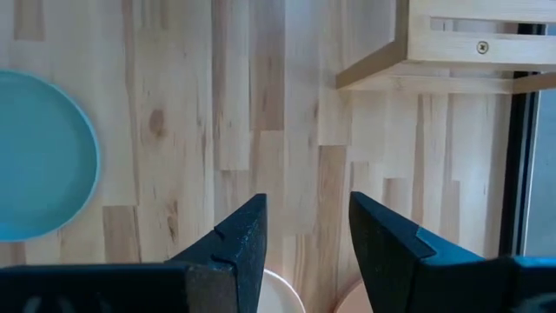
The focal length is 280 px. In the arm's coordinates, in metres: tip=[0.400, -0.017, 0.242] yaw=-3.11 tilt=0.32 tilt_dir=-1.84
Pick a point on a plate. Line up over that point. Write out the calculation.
Plate: at (49, 143)
Spot straight below the gripper: (272, 160)
Gap right in the image ≈ -0.259 m
Gap up in the image ≈ 0.021 m
Image right, in the arm's axes = (cos(yaw), sin(yaw)) = (cos(-3.11), sin(-3.11)) = (-1.000, -0.032)
Image up, in the arm's axes = (-sin(yaw), cos(yaw)) = (0.032, -1.000)
Move = gap right × image right + gap up × image up = -0.259 × (-1.000, -0.032) + 0.021 × (0.032, -1.000) = (0.260, -0.013) m
Goal = tip + move = (0.400, -0.017) + (0.260, -0.013) = (0.660, -0.030) m
Distance to move = √(0.260² + (-0.013)²) = 0.260 m
Lined up already (within 0.02 m)? 0.260 ≥ 0.02, so no
